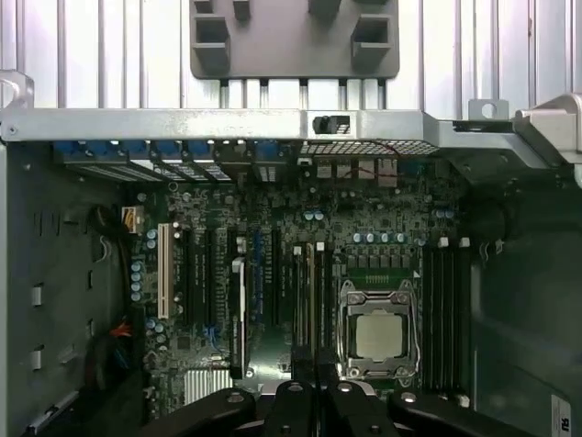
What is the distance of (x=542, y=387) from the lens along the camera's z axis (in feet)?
0.835

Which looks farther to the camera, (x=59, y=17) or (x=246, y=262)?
(x=59, y=17)

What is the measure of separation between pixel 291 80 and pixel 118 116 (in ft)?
0.705

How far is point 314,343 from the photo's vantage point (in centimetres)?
33.6

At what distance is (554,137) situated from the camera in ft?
0.668

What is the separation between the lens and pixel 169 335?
33.6 centimetres

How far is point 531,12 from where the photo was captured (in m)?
0.379

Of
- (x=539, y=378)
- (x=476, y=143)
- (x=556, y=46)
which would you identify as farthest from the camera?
(x=556, y=46)

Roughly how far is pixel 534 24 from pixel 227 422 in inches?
18.46

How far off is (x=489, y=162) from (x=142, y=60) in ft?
1.076

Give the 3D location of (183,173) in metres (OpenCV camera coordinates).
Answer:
(-0.088, -0.036, 0.297)

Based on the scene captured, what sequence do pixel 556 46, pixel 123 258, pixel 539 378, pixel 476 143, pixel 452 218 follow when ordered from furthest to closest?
pixel 556 46 > pixel 452 218 > pixel 123 258 > pixel 539 378 > pixel 476 143

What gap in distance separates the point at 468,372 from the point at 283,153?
28.0cm

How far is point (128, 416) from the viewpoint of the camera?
0.925 feet

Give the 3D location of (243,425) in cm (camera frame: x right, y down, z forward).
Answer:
(-1.3, 5.7, 9.9)

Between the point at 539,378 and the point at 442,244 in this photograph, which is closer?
the point at 539,378

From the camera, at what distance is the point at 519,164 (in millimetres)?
225

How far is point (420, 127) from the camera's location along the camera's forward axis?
0.646ft

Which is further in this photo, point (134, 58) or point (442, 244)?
point (134, 58)

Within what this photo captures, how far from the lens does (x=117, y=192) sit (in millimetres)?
323

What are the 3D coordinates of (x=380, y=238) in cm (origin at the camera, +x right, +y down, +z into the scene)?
(8.5, 1.9, 34.5)

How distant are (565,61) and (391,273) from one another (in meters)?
0.291

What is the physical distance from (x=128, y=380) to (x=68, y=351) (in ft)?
0.194
